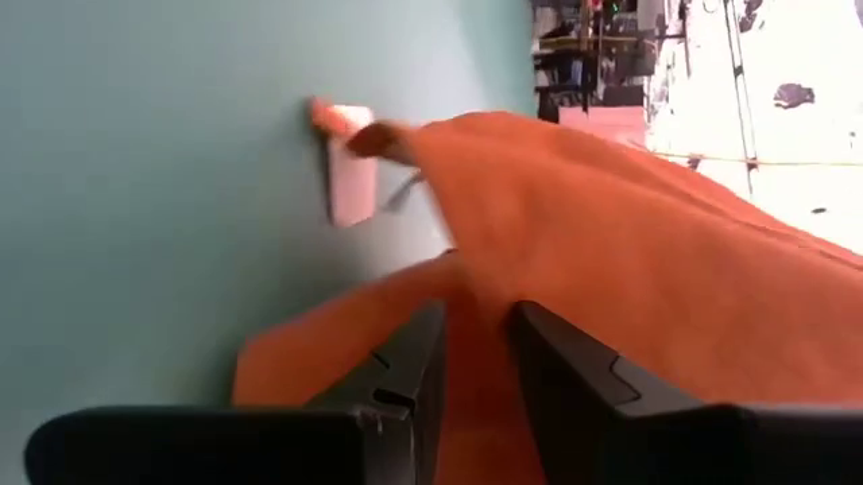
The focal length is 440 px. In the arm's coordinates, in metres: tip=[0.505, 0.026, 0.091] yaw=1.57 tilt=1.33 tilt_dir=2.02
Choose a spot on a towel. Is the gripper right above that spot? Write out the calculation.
Towel: at (598, 233)
Spot straight below the gripper: (477, 318)
Offset right in the image ≈ 0.020 m
Offset up in the image ≈ 0.023 m
Image right, in the arm's axes = (cos(yaw), sin(yaw)) = (cos(1.57), sin(1.57)) = (0.001, 1.000)
Image up, in the arm's axes = (-sin(yaw), cos(yaw)) = (-1.000, 0.001)
Move = offset right × image right + offset up × image up = 0.020 × (0.001, 1.000) + 0.023 × (-1.000, 0.001) = (-0.023, 0.020) m
Target = tip + move = (0.505, 0.026) + (-0.023, 0.020) = (0.482, 0.046) m
Length of the move = √((-0.023)² + 0.020²) = 0.030 m
Lined up (within 0.02 m)? 0.030 ≥ 0.02, so no
